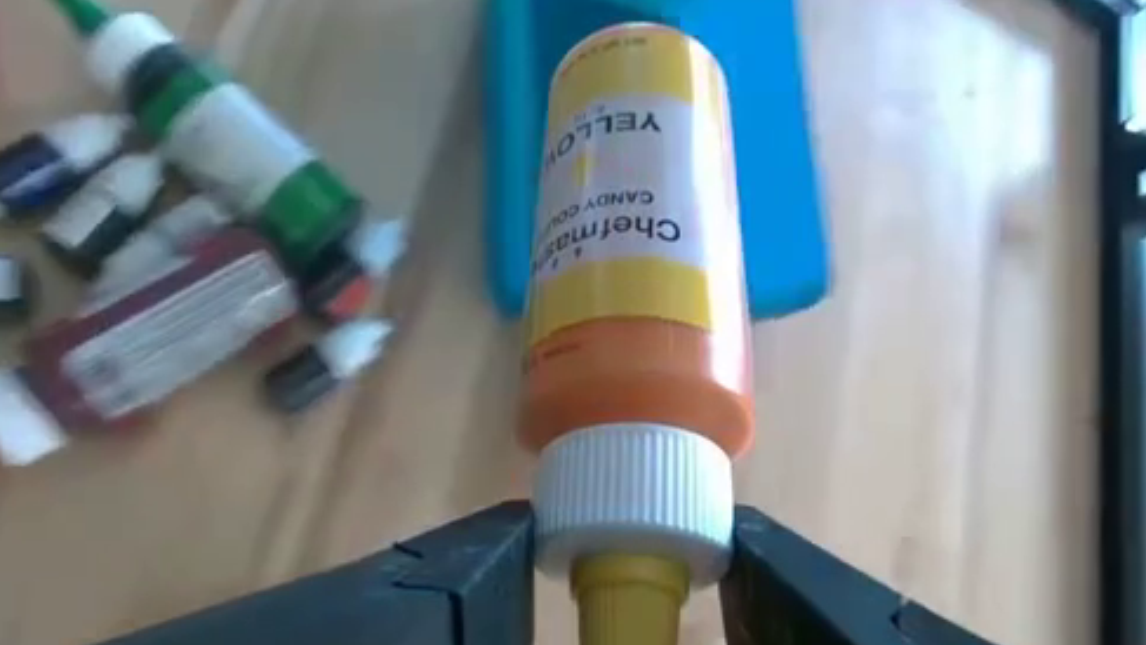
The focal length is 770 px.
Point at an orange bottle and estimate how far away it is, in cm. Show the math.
Pixel: (634, 422)
Endpoints: (523, 401), (751, 401)
Size in pixels = 751 − 523 = 228 px
True size ≈ 3.1 cm
Distance from the camera = focal length × true size ÷ size in pixels = 770 × 3.1 ÷ 228 = 10.5 cm
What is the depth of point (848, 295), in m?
0.39
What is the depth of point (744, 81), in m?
0.32
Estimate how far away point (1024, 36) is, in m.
0.50
